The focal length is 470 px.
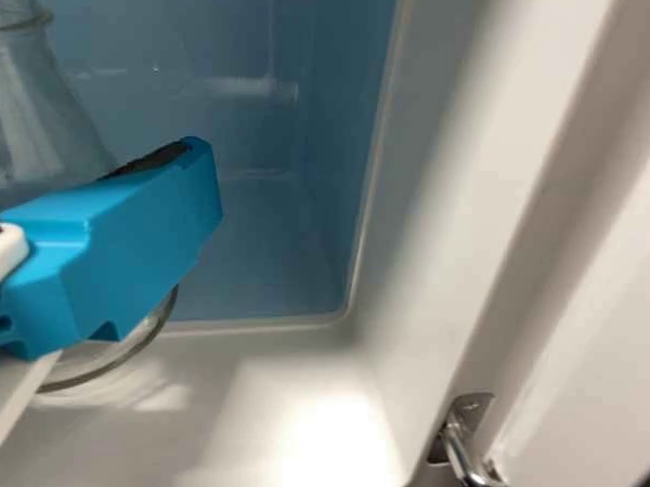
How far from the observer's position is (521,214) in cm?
9.7

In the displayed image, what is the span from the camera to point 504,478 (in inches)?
5.08

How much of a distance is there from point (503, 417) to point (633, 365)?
0.136ft

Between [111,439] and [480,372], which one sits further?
[111,439]

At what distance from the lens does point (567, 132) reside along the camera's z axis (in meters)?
0.09

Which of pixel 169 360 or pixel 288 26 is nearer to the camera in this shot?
pixel 169 360

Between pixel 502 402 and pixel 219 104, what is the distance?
24.0cm

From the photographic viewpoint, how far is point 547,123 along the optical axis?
0.290 feet

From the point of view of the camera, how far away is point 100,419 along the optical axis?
6.77 inches

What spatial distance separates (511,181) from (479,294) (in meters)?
0.03

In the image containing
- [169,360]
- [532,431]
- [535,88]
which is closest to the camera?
[535,88]

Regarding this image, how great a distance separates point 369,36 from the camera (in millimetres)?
175

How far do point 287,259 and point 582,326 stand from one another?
17.2 cm

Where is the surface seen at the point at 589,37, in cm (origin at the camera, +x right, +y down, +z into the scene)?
(4.3, -3.3, 7.9)

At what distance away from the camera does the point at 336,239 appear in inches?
8.99

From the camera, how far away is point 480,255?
0.362ft

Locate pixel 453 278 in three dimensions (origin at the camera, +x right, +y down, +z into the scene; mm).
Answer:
(33, 9, 123)

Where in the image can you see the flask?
[18, 109]
